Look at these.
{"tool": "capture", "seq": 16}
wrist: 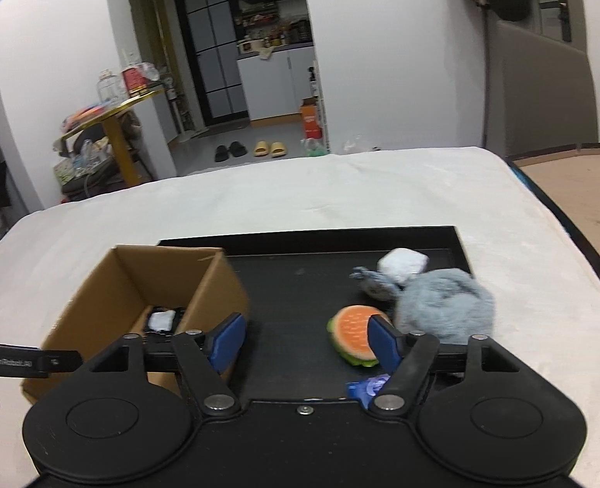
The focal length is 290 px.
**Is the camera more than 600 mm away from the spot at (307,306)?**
No

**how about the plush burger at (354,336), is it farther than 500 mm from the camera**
No

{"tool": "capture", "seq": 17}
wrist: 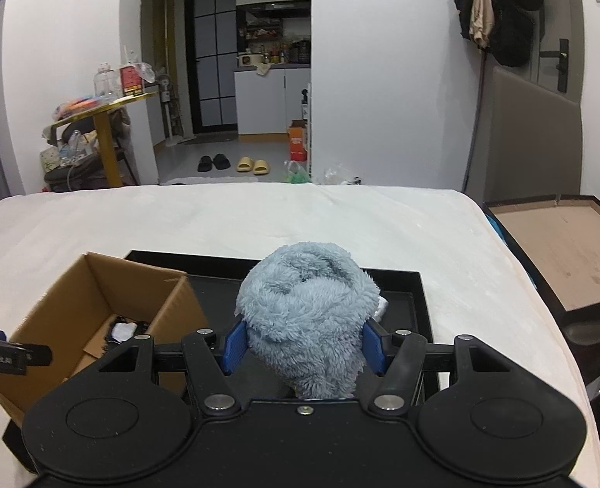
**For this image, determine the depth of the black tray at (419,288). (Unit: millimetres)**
~281 mm

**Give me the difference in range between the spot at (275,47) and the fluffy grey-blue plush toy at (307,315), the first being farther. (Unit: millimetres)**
~2075 mm

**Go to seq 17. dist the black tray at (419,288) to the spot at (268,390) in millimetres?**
~180 mm

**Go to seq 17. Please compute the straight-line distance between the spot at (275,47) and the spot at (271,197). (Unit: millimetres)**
~2368 mm

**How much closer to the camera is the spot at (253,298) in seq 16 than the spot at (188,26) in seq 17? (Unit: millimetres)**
1874 mm

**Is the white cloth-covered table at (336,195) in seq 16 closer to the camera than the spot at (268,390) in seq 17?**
No

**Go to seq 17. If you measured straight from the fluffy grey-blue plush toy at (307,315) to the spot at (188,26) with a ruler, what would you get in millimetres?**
~3252 mm

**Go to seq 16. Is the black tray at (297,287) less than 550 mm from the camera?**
Yes

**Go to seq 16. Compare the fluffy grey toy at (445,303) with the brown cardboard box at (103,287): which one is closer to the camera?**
The fluffy grey toy

